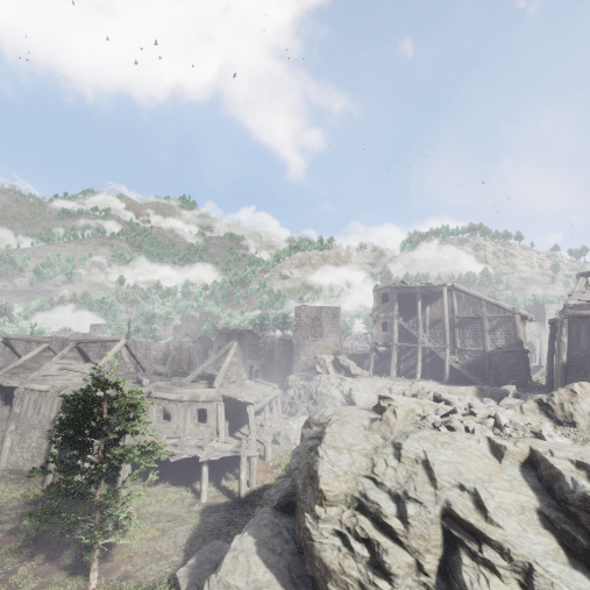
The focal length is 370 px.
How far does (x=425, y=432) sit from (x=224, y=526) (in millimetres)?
12717

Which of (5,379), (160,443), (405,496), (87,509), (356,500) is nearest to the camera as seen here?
(405,496)

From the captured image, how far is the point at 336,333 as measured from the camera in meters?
48.5

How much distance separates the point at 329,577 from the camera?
8465mm

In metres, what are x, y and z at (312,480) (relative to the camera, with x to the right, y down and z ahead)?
(0.44, 4.96, 9.89)

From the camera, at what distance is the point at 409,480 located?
878 cm

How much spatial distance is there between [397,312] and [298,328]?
17.0 meters

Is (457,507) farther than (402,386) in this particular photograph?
No

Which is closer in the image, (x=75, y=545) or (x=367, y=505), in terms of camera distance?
(x=367, y=505)

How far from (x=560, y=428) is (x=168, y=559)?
15.1 metres

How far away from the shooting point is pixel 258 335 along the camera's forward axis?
253ft

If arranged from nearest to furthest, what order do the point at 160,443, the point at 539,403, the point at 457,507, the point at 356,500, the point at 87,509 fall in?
the point at 457,507 < the point at 356,500 < the point at 539,403 < the point at 160,443 < the point at 87,509

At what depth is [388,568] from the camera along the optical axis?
780 centimetres

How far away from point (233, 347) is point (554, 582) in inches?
893

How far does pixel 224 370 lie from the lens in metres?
25.1

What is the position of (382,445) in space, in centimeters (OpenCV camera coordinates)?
(229, 401, 993)

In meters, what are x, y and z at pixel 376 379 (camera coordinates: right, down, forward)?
(6.99, 7.50, 32.54)

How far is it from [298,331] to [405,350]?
1653 cm

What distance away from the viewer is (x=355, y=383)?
31223 mm

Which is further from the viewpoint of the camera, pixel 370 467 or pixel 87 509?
pixel 87 509

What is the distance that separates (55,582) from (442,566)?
549 inches

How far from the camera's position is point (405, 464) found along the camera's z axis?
9175 mm

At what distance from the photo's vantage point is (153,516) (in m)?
18.5
